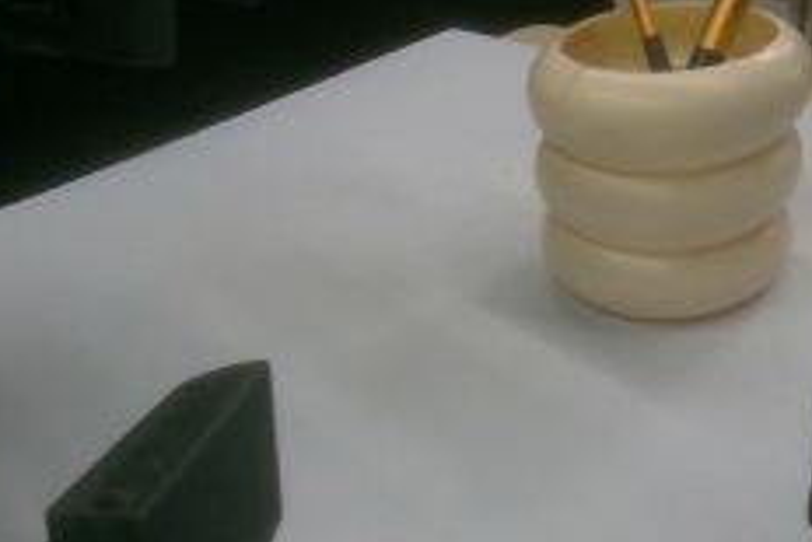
Query: Would the cream ribbed cup at pixel <670, 152> make it through a 2 inches-wide passage?
[1] No
[2] Yes
Result: [1]
Query: Let me know the depth of the cream ribbed cup at pixel <670, 152>.
[1] 10.0 inches
[2] 19.7 inches
Result: [1]
